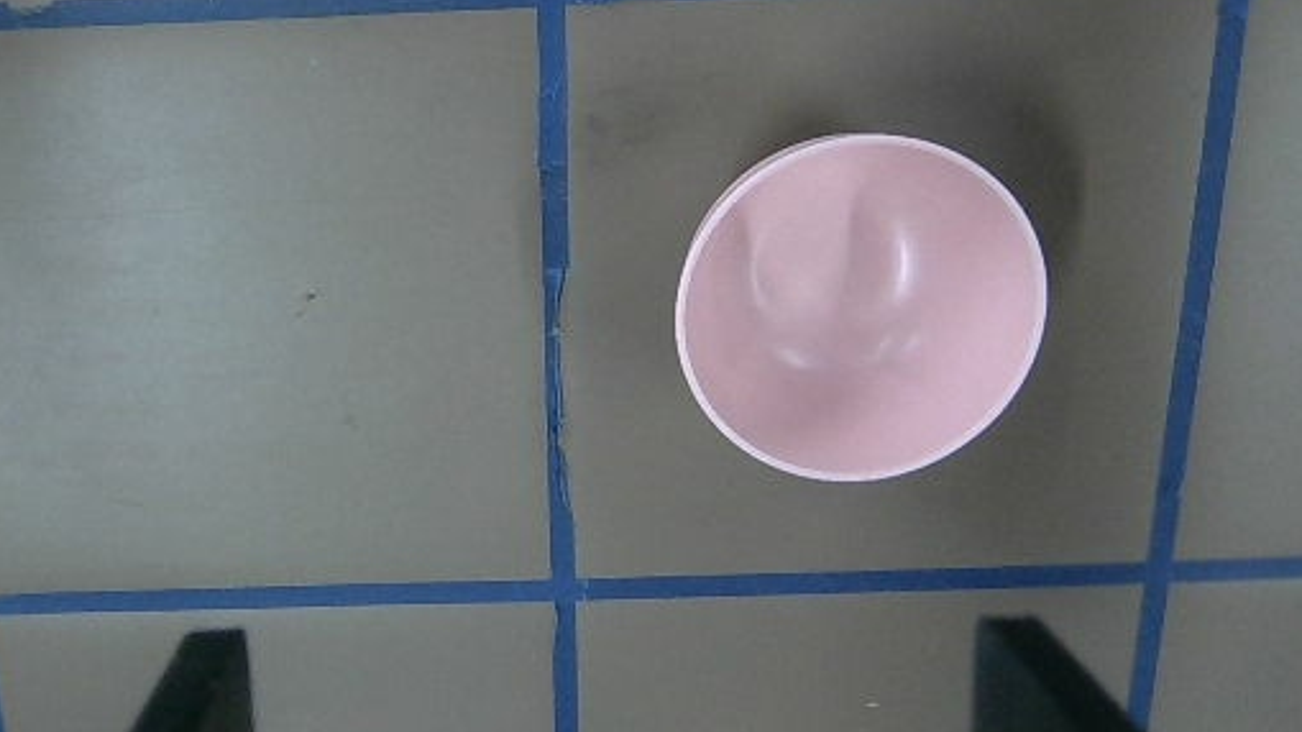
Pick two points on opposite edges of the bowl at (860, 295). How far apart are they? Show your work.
Real size ≈ 11.9 cm
Edge pixels: (676, 307), (1044, 307)
Size in pixels = 1044 - 676 = 368 px
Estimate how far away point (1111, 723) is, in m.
0.118
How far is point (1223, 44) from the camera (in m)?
0.414
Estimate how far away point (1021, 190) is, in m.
0.431
